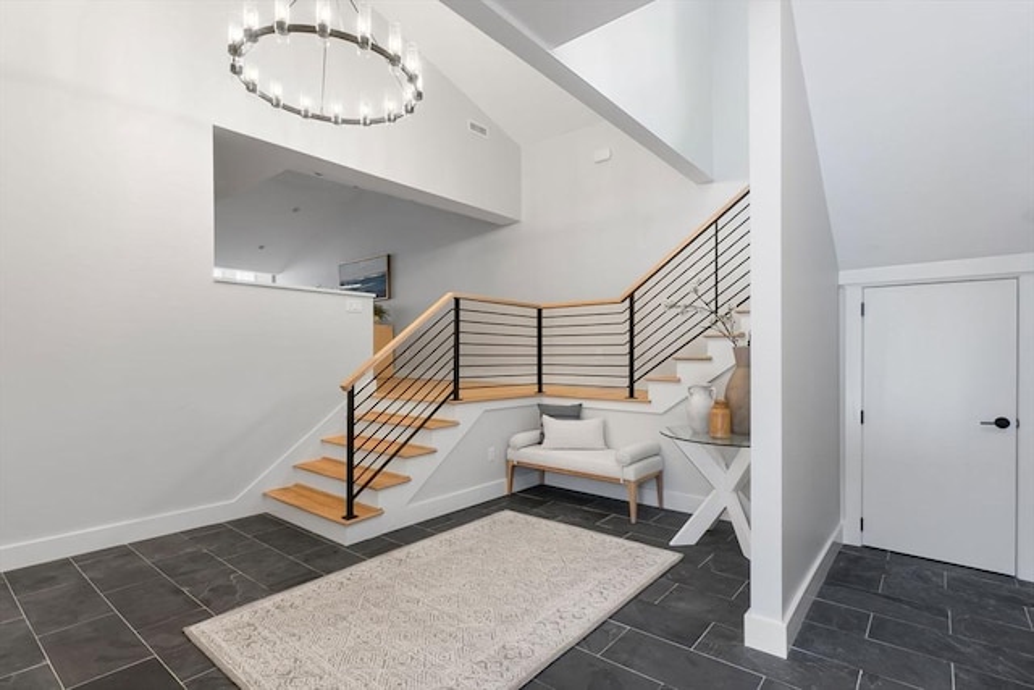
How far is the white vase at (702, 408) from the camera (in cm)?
334.3
